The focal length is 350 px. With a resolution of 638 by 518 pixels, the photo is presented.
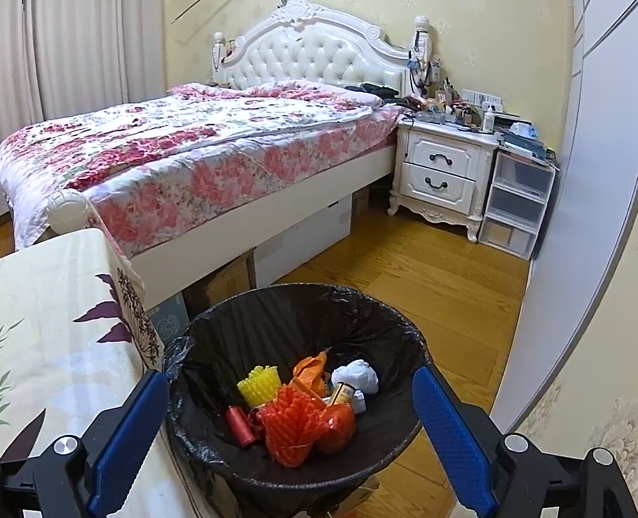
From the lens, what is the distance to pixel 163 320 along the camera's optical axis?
0.95 metres

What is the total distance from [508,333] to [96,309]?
1.31 metres

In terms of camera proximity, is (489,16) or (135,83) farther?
(135,83)

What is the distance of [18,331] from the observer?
0.784 ft

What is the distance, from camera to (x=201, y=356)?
1.135ft

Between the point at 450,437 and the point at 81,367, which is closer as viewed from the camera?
the point at 450,437

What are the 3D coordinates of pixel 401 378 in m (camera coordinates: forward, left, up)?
(0.367, -0.095, -0.133)

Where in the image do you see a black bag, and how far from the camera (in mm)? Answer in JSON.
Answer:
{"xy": [285, 320], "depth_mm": 436}

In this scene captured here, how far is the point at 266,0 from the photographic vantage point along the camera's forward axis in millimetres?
2189

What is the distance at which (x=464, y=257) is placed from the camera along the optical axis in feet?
5.31

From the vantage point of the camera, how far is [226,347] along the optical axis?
0.39 m

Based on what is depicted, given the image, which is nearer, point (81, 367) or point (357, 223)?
point (81, 367)

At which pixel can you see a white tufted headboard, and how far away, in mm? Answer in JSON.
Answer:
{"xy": [312, 56], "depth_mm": 2146}

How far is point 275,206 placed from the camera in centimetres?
116.5

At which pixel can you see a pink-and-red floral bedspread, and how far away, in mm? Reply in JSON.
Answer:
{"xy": [195, 140], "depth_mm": 904}

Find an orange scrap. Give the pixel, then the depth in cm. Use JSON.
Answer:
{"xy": [310, 373], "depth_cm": 39.7}

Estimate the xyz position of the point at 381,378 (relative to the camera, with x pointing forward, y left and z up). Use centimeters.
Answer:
(40.3, -7.9, -14.5)

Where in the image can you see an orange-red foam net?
(291,426)

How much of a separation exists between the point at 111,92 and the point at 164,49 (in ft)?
2.48

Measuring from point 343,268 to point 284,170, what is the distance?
0.54 meters

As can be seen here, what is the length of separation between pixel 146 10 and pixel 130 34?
0.984 feet

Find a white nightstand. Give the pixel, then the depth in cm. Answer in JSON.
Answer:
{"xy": [446, 170], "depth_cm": 166.2}

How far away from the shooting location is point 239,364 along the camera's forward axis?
15.47 inches
